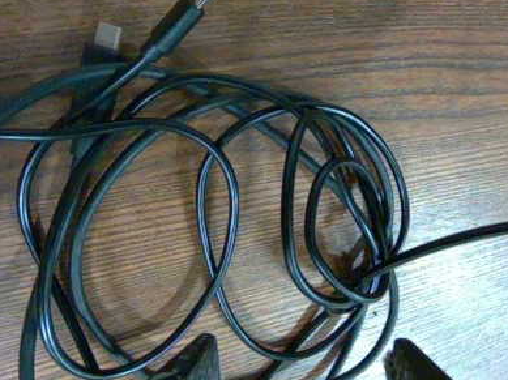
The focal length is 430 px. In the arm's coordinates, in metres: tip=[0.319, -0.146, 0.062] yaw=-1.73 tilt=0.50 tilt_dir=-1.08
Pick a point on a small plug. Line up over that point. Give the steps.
Small plug: pixel (186, 13)
Where the gripper would land: (231, 267)
Offset right in the picture: about -0.016 m
Offset up in the picture: about 0.087 m
Picture right, in the arm's axes = (cos(yaw), sin(yaw)) = (cos(-1.73), sin(-1.73)) = (-0.159, -0.987)
Picture up, in the arm's axes = (-sin(yaw), cos(yaw)) = (0.987, -0.159)
Move = offset right * picture right + offset up * picture up = -0.016 * (-0.159, -0.987) + 0.087 * (0.987, -0.159) = (0.088, 0.002) m
New position = tip + move = (0.319, -0.146) + (0.088, 0.002) = (0.407, -0.144) m
Length of the move = sqrt(0.088^2 + 0.002^2) = 0.088 m
Lined up before moving (within 0.02 m)? 0.088 >= 0.02, so no
